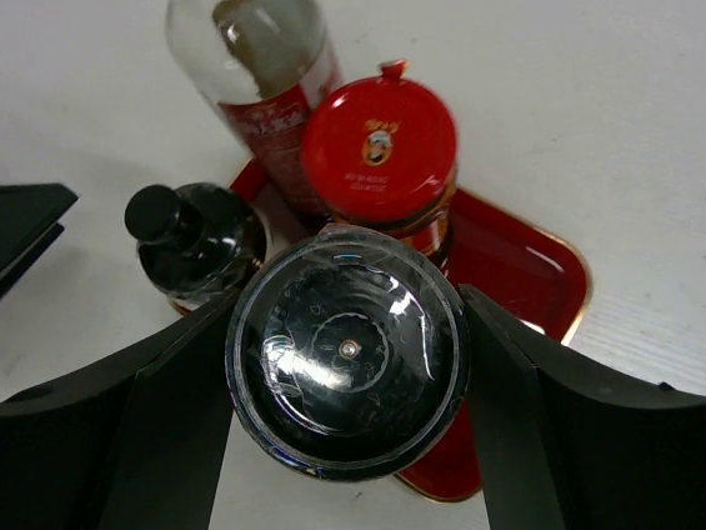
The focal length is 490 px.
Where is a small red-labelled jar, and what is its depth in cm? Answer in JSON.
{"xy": [380, 139], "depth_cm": 20.2}
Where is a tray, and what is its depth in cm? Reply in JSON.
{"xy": [519, 264], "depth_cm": 31.5}
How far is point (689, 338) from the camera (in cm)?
28.7
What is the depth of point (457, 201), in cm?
33.3
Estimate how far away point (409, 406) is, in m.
0.12
